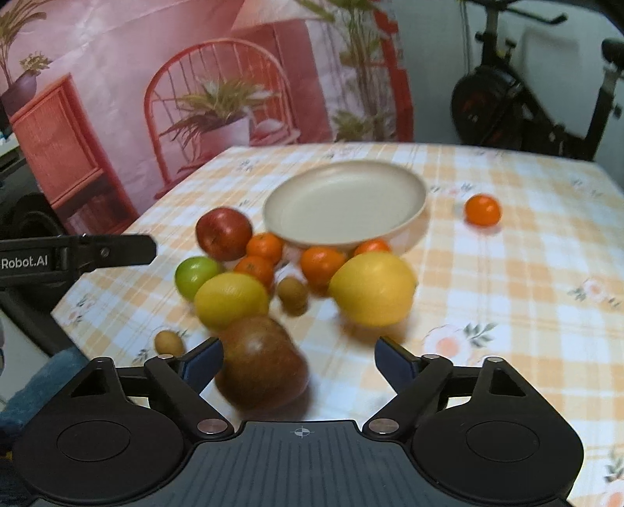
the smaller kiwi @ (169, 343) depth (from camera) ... 9.2 inches
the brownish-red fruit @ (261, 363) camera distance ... 5.6 inches
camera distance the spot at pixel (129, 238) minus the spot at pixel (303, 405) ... -1.6 inches
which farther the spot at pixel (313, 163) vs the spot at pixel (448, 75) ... the spot at pixel (448, 75)
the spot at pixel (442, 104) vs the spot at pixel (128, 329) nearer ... the spot at pixel (128, 329)
